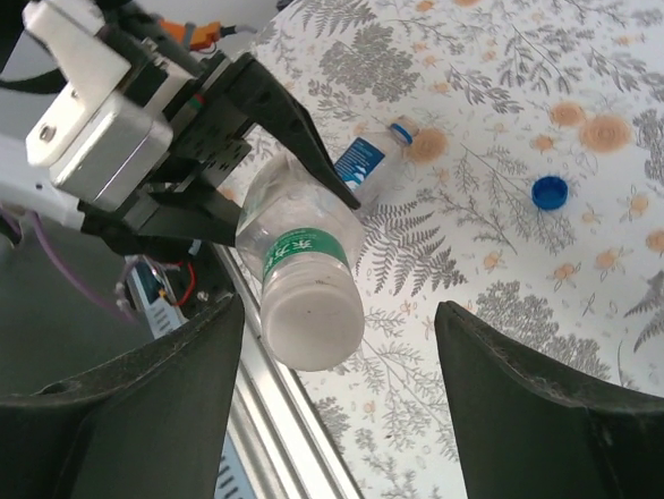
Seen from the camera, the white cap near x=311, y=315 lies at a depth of 0.166 meters.
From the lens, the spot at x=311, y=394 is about 0.437 meters away.
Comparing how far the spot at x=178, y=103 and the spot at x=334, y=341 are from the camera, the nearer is the spot at x=334, y=341.
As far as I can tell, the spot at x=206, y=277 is 0.535 meters from the camera.
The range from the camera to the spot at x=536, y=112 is 0.451 meters.
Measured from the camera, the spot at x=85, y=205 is 0.428 meters away.
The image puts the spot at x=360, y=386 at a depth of 0.420 meters.
